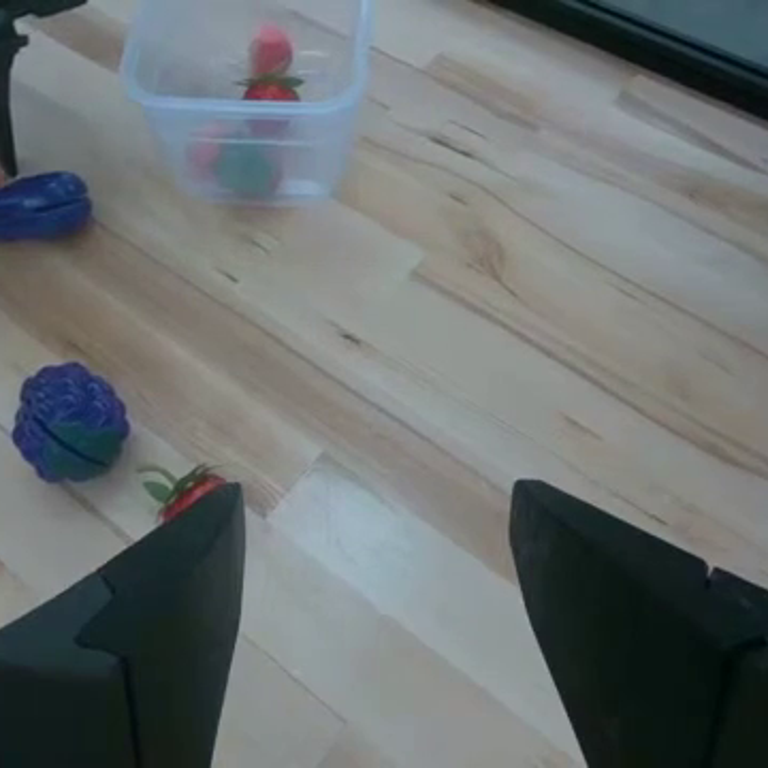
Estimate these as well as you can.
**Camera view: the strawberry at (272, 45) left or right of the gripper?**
left

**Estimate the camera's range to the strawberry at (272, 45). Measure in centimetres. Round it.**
46

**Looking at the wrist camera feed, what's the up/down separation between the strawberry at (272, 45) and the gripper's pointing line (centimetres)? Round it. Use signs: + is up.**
11

